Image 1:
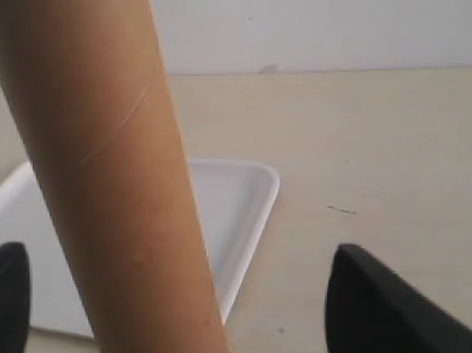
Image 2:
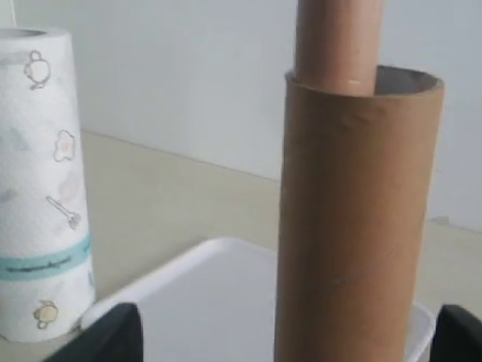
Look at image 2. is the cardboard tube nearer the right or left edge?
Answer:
right
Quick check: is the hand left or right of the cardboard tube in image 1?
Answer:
right
